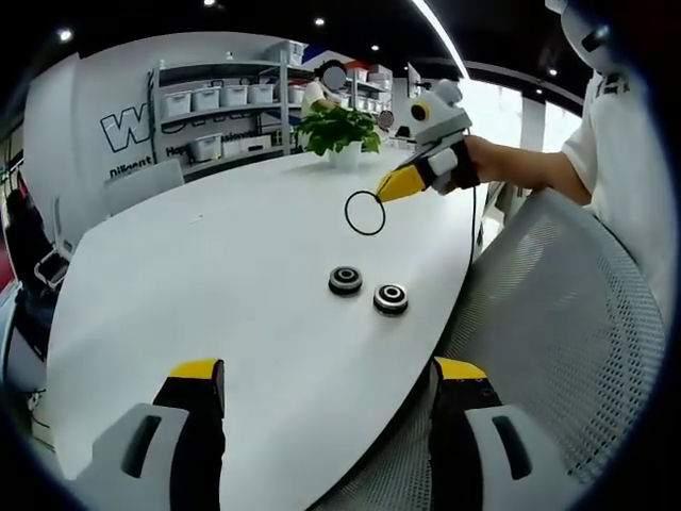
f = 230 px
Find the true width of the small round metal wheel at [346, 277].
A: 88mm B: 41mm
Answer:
B: 41mm
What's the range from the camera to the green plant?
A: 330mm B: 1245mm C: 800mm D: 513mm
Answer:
C: 800mm
